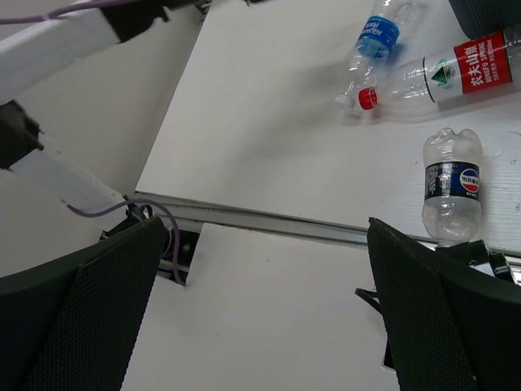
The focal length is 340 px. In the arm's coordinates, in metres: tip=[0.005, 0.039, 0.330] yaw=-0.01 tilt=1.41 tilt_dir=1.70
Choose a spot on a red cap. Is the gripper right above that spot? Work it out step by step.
Red cap: at (367, 94)
Where the gripper would land: (452, 307)
Gap right in the image ≈ -0.048 m
Gap up in the image ≈ 0.301 m
Image right, in the arm's axes = (cos(yaw), sin(yaw)) = (cos(-0.01), sin(-0.01)) = (1.000, -0.010)
Image up, in the arm's axes = (-sin(yaw), cos(yaw)) = (0.010, 1.000)
Move = gap right * image right + gap up * image up = -0.048 * (1.000, -0.010) + 0.301 * (0.010, 1.000) = (-0.045, 0.301) m
Goal = tip + move = (0.005, 0.039) + (-0.045, 0.301) = (-0.040, 0.340) m
Distance to move = sqrt((-0.045)^2 + 0.301^2) = 0.304 m
Lined up (within 0.02 m)? 0.304 >= 0.02, so no
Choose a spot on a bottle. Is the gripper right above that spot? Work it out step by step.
Bottle: at (452, 154)
Where the gripper would land: (452, 307)
Gap right in the image ≈ 0.044 m
Gap up in the image ≈ 0.151 m
Image right, in the arm's axes = (cos(yaw), sin(yaw)) = (cos(-0.01), sin(-0.01)) = (1.000, -0.010)
Image up, in the arm's axes = (-sin(yaw), cos(yaw)) = (0.010, 1.000)
Move = gap right * image right + gap up * image up = 0.044 * (1.000, -0.010) + 0.151 * (0.010, 1.000) = (0.046, 0.151) m
Goal = tip + move = (0.005, 0.039) + (0.046, 0.151) = (0.051, 0.190) m
Distance to move = sqrt(0.046^2 + 0.151^2) = 0.158 m
Lined up (within 0.02 m)? 0.158 >= 0.02, so no
